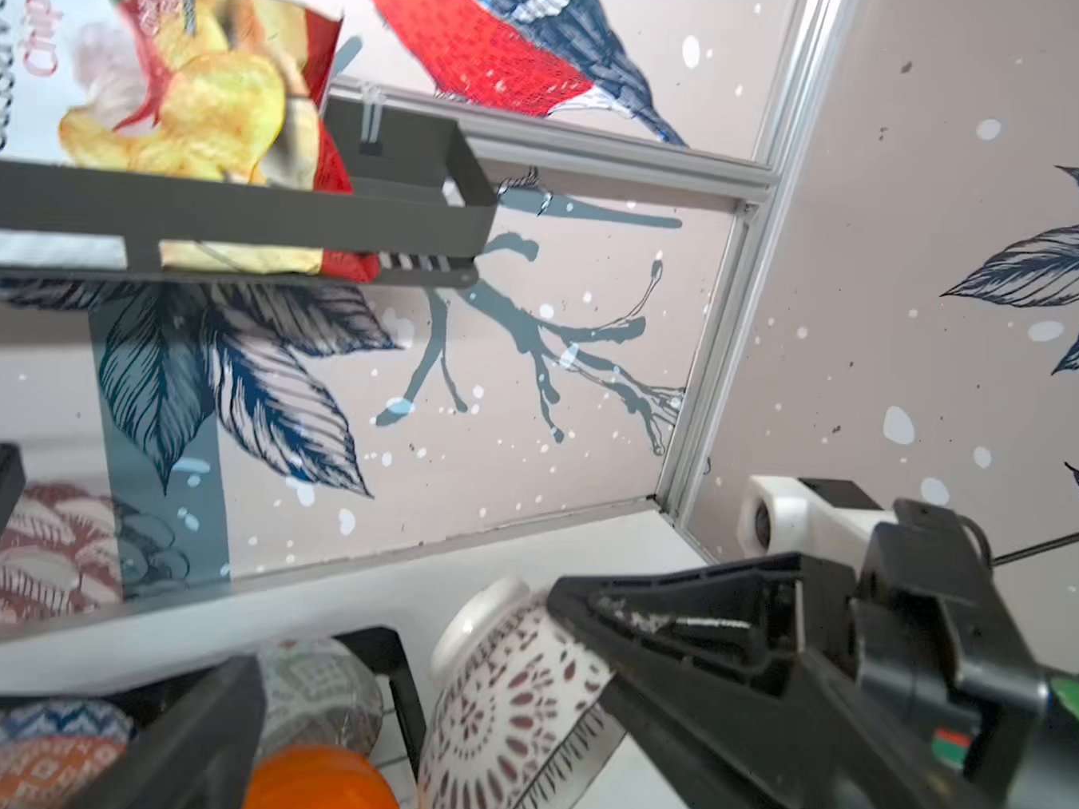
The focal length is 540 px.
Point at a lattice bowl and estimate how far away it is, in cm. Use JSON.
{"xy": [507, 722], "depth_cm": 14.8}
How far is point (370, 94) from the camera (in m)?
0.385
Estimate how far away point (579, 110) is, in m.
0.524
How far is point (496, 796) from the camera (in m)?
0.141
